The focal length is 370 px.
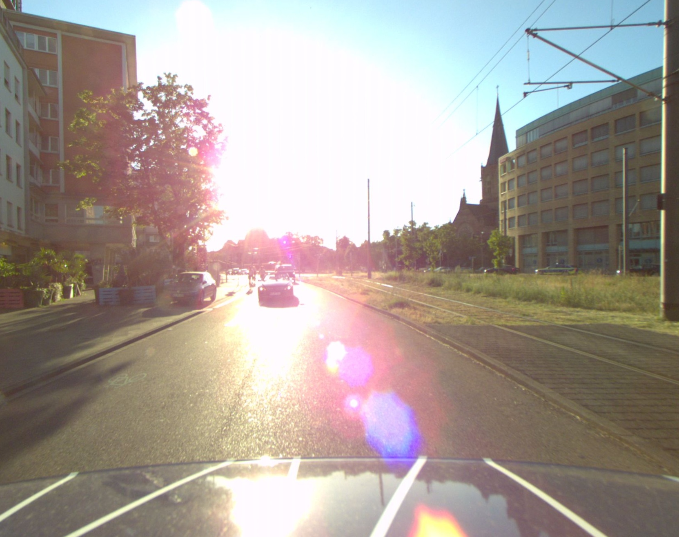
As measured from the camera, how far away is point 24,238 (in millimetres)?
20395

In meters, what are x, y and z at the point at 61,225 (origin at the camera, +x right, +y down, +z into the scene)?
(-23.63, -3.61, 28.73)

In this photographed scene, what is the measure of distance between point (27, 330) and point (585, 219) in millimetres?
66248

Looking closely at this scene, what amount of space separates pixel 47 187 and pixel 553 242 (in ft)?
241

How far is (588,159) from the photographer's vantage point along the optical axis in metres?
58.4

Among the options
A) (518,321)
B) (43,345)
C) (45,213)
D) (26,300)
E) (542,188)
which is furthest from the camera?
(542,188)

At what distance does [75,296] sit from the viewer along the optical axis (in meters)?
20.8

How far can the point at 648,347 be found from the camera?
7818mm

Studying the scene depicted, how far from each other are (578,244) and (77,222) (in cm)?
6534

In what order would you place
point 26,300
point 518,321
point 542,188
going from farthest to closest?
point 542,188 > point 26,300 > point 518,321

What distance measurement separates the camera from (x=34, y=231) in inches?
1016

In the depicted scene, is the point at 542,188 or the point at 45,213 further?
the point at 542,188

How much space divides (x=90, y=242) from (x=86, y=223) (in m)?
1.67

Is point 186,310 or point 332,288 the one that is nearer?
point 186,310

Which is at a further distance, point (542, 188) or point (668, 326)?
point (542, 188)

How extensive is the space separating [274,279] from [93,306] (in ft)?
30.3

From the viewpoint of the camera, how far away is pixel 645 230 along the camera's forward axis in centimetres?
5650

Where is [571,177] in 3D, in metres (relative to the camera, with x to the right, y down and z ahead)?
(33.88, -13.50, 60.51)

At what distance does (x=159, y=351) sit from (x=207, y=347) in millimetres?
1014

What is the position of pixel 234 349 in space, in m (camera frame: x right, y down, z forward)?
(-2.30, 1.73, 7.68)

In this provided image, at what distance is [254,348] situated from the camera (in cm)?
774

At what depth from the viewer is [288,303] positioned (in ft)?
56.5

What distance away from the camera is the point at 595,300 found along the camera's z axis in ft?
44.8
